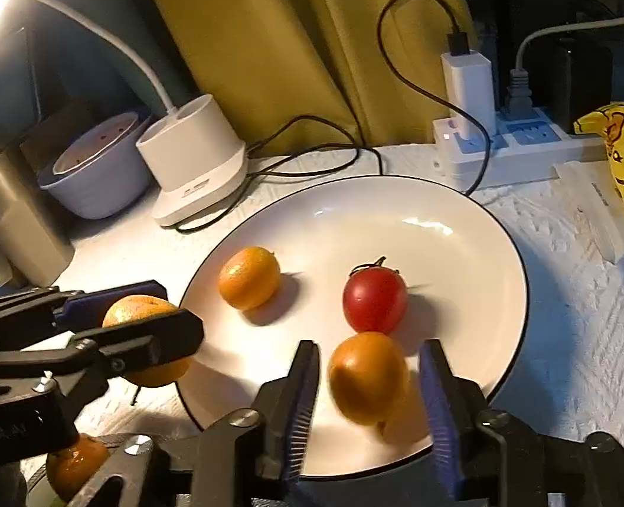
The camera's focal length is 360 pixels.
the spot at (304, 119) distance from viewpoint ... 33 centimetres
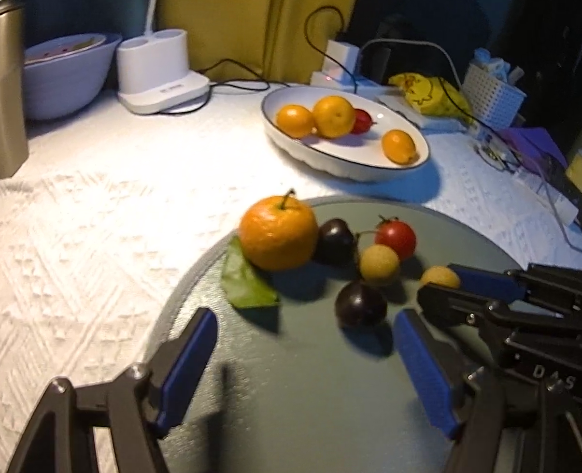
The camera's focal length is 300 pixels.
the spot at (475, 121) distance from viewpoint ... 41 centimetres
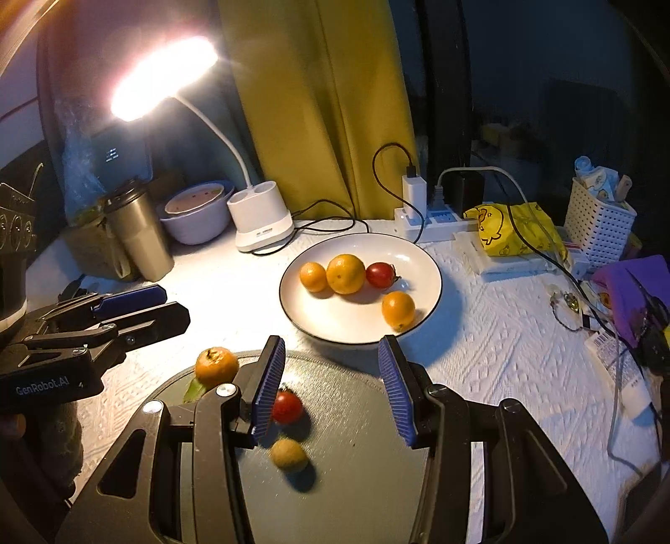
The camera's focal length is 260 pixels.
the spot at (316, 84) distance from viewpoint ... 29 centimetres
